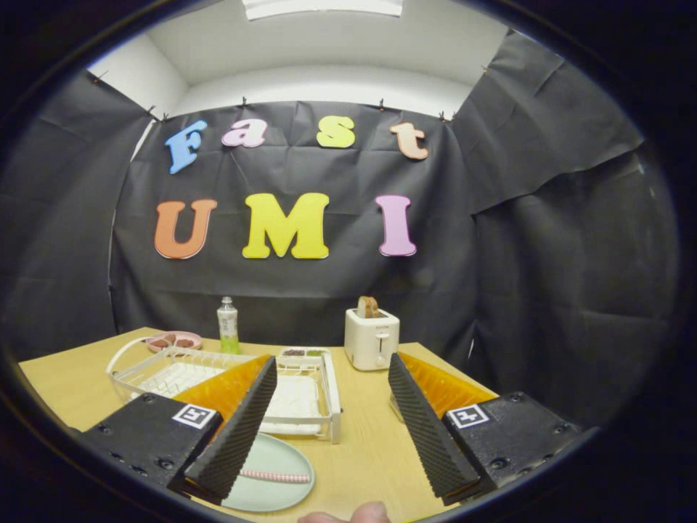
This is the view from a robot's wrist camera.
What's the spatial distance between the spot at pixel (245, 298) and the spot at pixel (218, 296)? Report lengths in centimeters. about 11.2 centimeters
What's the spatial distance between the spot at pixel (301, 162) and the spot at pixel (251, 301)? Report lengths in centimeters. about 69.2 centimeters
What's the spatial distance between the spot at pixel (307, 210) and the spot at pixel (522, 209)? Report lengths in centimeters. about 86.9 centimeters
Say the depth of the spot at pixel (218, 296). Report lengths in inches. about 31.8 inches
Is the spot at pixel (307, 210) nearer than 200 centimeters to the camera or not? yes
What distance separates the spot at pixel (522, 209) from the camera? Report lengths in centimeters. about 69.6 centimeters
